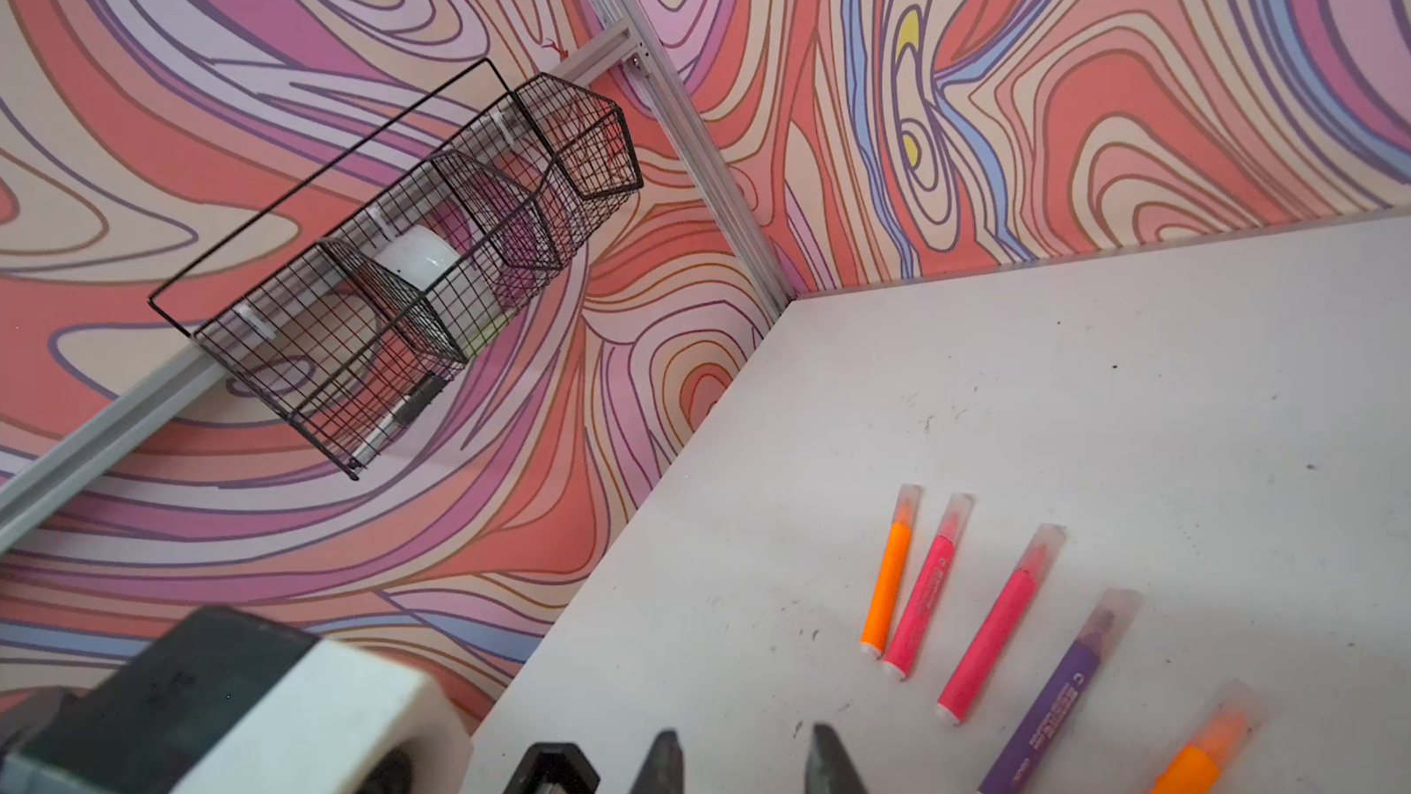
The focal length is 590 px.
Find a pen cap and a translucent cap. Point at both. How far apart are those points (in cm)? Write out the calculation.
Pen cap: at (1111, 615), depth ≈ 33.6 cm
Translucent cap: at (912, 491), depth ≈ 47.6 cm
Offset in the image plane ≈ 8.9 cm
Depth offset = 47.6 - 33.6 = 14.0 cm
Straight-line distance = √(offset in the image plane² + depth offset²) = √(8.9² + 14.0²) = 16.6 cm
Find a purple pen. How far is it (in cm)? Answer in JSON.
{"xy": [1006, 781], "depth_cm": 30.5}
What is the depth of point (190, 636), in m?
0.097
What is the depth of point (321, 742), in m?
0.086
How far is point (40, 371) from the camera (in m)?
0.426
